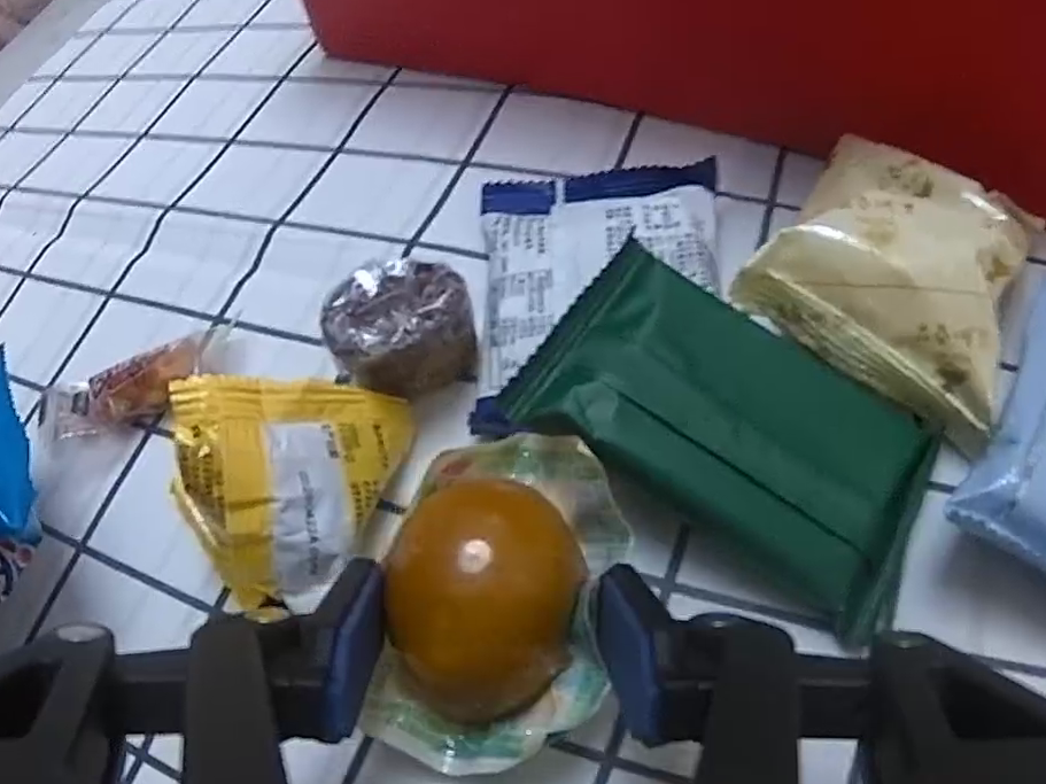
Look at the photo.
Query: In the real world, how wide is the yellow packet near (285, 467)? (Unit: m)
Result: 0.044 m
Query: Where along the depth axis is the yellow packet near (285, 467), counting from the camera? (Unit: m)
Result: 0.167 m
